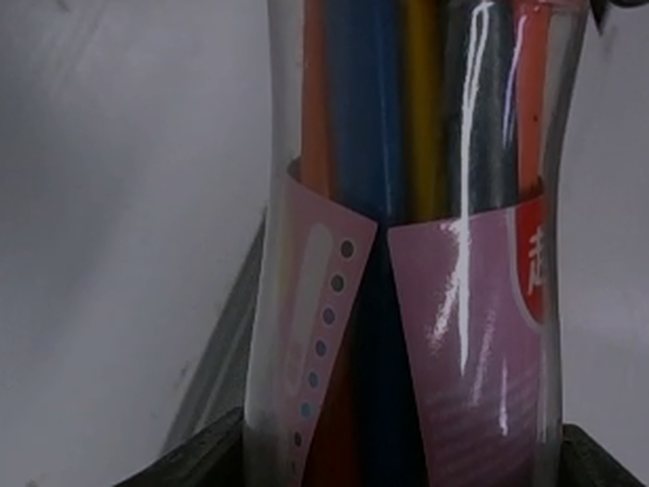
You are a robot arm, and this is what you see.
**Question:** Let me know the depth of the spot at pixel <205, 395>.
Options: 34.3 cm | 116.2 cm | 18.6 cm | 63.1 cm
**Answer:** 34.3 cm

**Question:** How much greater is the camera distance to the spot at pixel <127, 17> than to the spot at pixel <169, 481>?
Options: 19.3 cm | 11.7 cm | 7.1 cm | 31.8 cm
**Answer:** 19.3 cm

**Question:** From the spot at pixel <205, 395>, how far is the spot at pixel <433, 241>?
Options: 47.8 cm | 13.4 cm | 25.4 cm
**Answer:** 25.4 cm

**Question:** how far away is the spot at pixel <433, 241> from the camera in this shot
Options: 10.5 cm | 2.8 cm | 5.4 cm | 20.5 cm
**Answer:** 10.5 cm

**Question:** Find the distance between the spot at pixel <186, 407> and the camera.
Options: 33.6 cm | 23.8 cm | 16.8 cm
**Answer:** 33.6 cm

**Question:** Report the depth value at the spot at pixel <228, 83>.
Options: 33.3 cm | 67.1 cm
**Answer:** 33.3 cm

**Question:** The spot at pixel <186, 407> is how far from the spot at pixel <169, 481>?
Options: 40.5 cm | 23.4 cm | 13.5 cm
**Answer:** 23.4 cm

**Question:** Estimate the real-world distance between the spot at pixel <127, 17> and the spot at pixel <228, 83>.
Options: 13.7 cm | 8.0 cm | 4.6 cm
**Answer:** 4.6 cm

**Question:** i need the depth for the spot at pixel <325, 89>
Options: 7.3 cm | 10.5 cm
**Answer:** 10.5 cm

